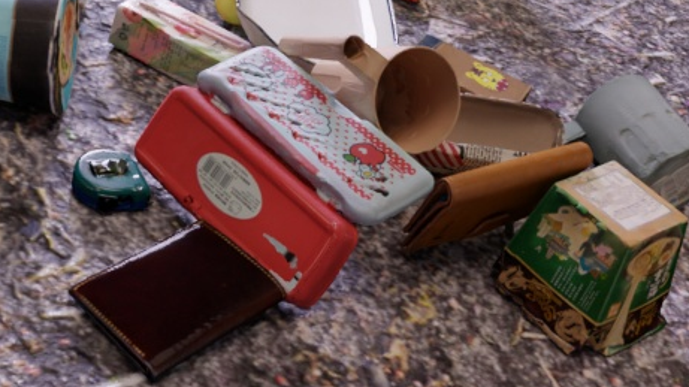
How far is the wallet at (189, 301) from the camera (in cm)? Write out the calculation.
Edges: (110, 338), (248, 256)
Actual span ~ 11.1 cm
Span in pixels = sqrt((248 - 110)**2 + (338 - 256)**2) = 161 px
Focal length ~ 1370 px
Depth = focal length * actual span / span in pixels = 1370 * 11.1 / 161 = 94.5 cm
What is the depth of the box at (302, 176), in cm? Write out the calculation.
Edges: (168, 93), (348, 258)
Actual span ~ 18.2 cm
Span in pixels = sqrt((348 - 168)**2 + (258 - 93)**2) = 244 px
Depth = focal length * actual span / span in pixels = 1370 * 18.2 / 244 = 102.2 cm
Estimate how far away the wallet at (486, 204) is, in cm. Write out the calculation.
Edges: (413, 214), (592, 164)
Actual span ~ 14.5 cm
Span in pixels = sqrt((592 - 413)**2 + (214 - 164)**2) = 186 px
Depth = focal length * actual span / span in pixels = 1370 * 14.5 / 186 = 106.8 cm
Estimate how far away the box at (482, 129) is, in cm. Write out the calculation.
Edges: (416, 157), (564, 121)
Actual span ~ 12.9 cm
Span in pixels = sqrt((564 - 416)**2 + (157 - 121)**2) = 152 px
Depth = focal length * actual span / span in pixels = 1370 * 12.9 / 152 = 116.3 cm
